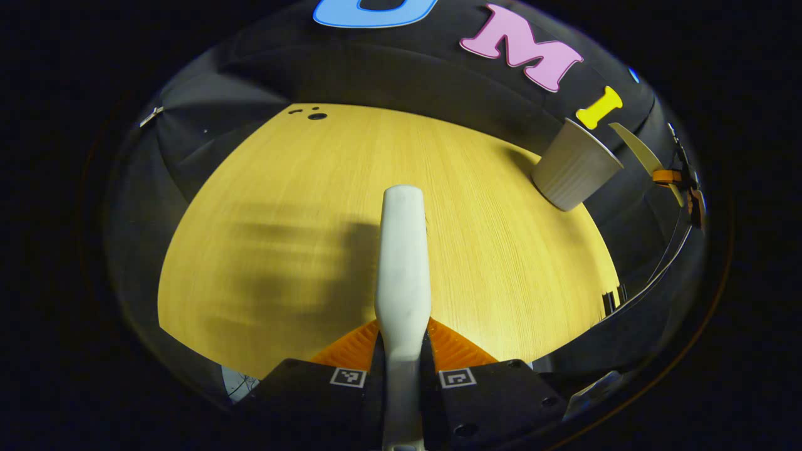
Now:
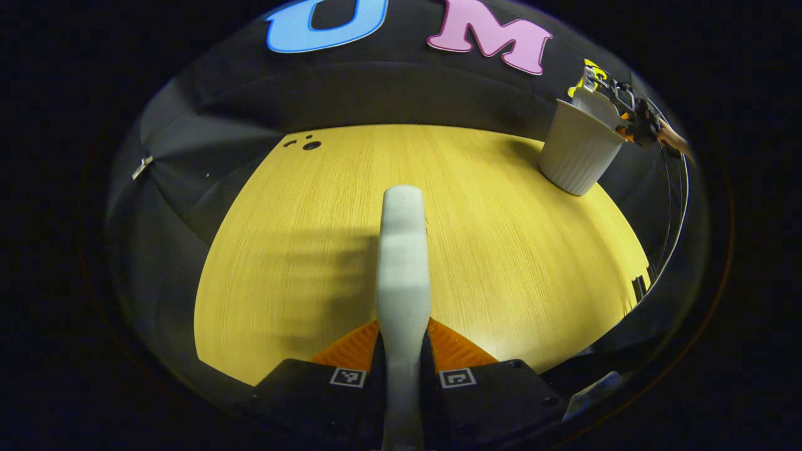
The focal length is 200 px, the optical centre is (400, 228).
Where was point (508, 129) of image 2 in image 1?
[508, 138]
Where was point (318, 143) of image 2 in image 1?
[324, 115]
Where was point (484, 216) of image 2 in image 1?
[479, 216]
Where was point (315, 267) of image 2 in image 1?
[302, 248]
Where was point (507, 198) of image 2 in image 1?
[502, 203]
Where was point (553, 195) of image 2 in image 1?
[542, 207]
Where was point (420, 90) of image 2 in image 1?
[437, 85]
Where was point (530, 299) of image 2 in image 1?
[514, 301]
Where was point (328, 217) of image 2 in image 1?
[322, 192]
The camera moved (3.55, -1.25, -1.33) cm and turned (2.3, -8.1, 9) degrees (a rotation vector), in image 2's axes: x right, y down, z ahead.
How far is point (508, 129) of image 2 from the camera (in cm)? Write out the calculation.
Match in image 1: (508, 138)
Lens distortion: too large to triangulate
Depth by eye ≈ 57.1 cm
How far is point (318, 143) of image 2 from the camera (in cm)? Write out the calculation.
Match in image 1: (324, 115)
Lens distortion: too large to triangulate
Depth by eye ≈ 49.6 cm
